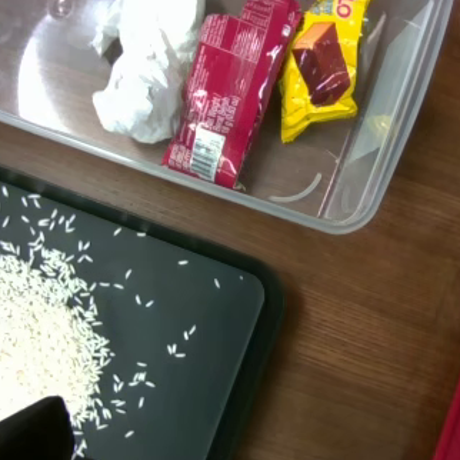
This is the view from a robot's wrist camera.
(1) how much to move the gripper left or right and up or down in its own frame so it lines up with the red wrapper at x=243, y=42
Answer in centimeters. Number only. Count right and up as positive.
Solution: (-3.1, 6.6)
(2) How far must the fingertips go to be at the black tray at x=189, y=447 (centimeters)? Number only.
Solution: 23.3
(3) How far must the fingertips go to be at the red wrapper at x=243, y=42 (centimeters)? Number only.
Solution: 22.5
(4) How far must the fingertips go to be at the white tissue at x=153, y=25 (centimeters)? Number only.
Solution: 24.5
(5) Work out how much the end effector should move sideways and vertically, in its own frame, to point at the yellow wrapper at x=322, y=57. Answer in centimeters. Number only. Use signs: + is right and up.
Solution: (1.3, 5.8)
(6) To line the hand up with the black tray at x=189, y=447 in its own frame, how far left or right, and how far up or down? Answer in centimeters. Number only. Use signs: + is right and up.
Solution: (-7.1, -17.0)
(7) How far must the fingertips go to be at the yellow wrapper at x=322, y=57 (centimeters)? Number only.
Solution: 22.8
